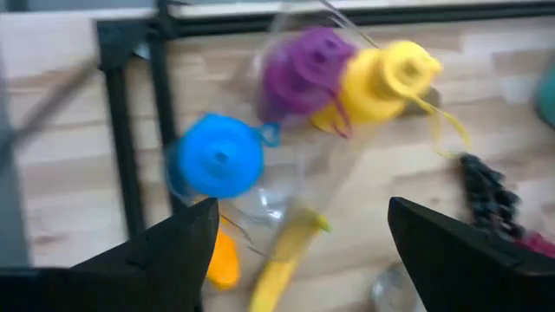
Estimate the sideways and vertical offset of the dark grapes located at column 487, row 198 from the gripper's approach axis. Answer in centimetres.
Right: 30.4 centimetres, then down: 14.6 centimetres.
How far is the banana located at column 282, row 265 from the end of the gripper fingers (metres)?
Approx. 0.286 metres.
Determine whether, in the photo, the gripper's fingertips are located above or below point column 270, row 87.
Below.
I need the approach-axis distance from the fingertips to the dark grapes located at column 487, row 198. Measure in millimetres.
Approx. 280 millimetres.
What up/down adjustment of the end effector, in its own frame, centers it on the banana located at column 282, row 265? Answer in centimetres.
Down: 20.3 centimetres.
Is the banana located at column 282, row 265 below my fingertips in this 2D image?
Yes.
